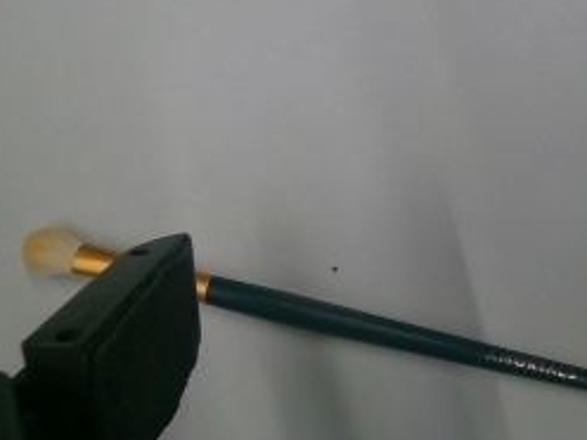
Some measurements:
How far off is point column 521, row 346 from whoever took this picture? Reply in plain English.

It's 129mm away.

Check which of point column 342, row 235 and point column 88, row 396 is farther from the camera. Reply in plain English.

That's point column 342, row 235.

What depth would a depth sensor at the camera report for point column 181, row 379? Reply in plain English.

The camera is 86mm from point column 181, row 379.

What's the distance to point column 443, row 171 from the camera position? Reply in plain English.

That's 136mm.

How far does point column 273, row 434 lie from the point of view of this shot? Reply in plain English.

Around 134mm.

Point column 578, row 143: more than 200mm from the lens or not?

no

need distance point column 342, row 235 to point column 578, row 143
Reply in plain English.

It's about 70mm.

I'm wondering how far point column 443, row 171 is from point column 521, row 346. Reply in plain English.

51mm

